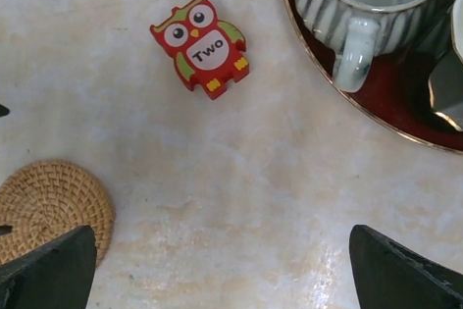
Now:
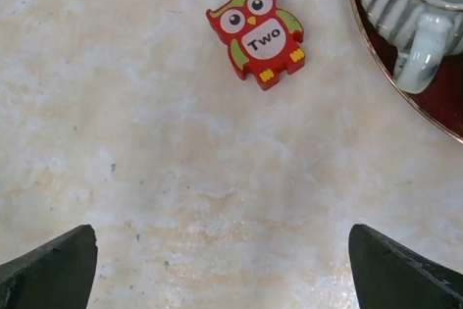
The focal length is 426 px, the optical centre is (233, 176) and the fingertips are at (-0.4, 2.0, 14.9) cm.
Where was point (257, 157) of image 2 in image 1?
[211, 165]
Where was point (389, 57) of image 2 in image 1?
[328, 59]
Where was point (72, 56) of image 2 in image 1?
[19, 79]
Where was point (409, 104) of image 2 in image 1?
[349, 103]
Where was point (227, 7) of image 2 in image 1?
[169, 21]
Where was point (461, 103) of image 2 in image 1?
[398, 98]
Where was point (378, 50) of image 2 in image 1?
[316, 54]
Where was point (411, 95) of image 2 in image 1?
[351, 94]
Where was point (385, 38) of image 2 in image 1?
[321, 42]
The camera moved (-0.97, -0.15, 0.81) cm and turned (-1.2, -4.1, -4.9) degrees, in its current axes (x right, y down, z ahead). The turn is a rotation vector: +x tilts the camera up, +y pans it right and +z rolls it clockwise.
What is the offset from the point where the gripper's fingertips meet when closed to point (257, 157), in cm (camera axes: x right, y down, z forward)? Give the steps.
Same point in image 1: (211, 165)
Lens distortion: small
With the camera's turn undone = (211, 165) rotated by (1.2, 4.1, 4.9) degrees = (243, 156)
Disparity in x = 243 - 257 = -14 px
Pixels from centre = 243 - 233 = 10 px
Depth = (focal length × move right - pixels from centre × move ahead) / disparity = (426 × (-0.97) - 10 × 0.81) / (-14) = (-413.22 - 8.1) / (-14) = -421.32 / (-14) = 30.1 cm
Right of the camera = (x - centre x) × depth / focal length = (257 - 233) × 30.1 / 426 = 1.7 cm
Down from the camera = (y - centre y) × depth / focal length = (157 - 176) × 30.1 / 426 = -1.3 cm
From the fingertips = (right, down, depth) - fingertips = (1.7, -1.3, 30.1) - (-0.4, 2.0, 14.9) = (2.1, -3.3, 15.2) cm
Between the fingers? no
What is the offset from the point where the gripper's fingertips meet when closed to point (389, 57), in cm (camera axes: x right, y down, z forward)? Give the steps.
Same point in image 1: (328, 59)
Lens distortion: small, but the point shifts too little to triangulate reliably
Depth ≈ 27.9 cm
Right of the camera = (x - centre x) × depth / focal length = (389 - 233) × 27.9 / 426 = 10.2 cm
Down from the camera = (y - centre y) × depth / focal length = (57 - 176) × 27.9 / 426 = -7.8 cm
From the fingertips = (right, down, depth) - fingertips = (10.2, -7.8, 27.9) - (-0.4, 2.0, 14.9) = (10.6, -9.8, 13.0) cm
Between the fingers? no
